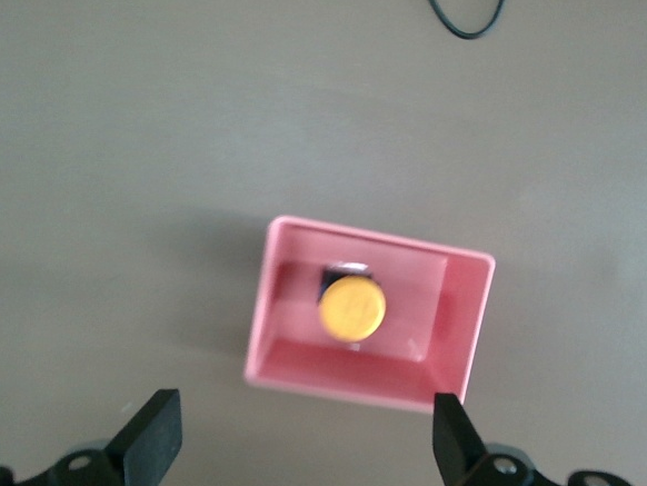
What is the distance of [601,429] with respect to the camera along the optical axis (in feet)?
1.18

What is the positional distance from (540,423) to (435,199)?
0.21 meters

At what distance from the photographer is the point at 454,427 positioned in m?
0.12

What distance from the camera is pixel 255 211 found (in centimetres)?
33.2

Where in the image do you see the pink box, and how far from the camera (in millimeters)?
(469,311), 289 millimeters

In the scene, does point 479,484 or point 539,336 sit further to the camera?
point 539,336

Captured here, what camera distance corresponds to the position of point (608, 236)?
34.1 cm

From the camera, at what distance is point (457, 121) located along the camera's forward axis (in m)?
0.33

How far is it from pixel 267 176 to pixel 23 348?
23.2 cm

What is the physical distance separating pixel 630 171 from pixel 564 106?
0.08 meters

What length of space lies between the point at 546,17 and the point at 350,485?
407mm

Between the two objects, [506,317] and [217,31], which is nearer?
[217,31]

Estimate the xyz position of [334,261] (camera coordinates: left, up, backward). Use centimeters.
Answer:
(-0.8, -1.5, -33.5)

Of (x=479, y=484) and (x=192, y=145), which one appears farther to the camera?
(x=192, y=145)

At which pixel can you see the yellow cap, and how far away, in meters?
(351, 308), 0.258 meters

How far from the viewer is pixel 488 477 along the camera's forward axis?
99 millimetres

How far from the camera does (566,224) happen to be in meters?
0.34

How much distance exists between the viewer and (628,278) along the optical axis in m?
0.34

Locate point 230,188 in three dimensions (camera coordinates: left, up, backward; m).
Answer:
(0.070, 0.041, -0.330)
